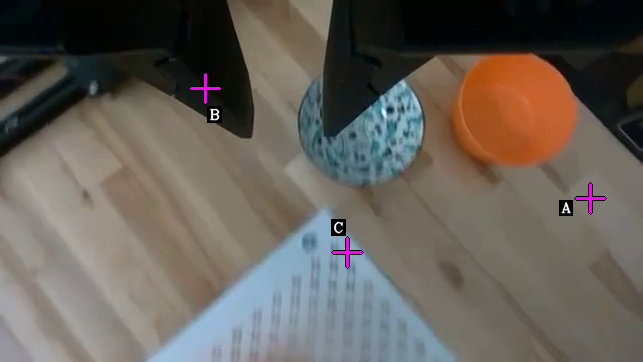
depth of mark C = 8.3 inches
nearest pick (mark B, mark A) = Mark B
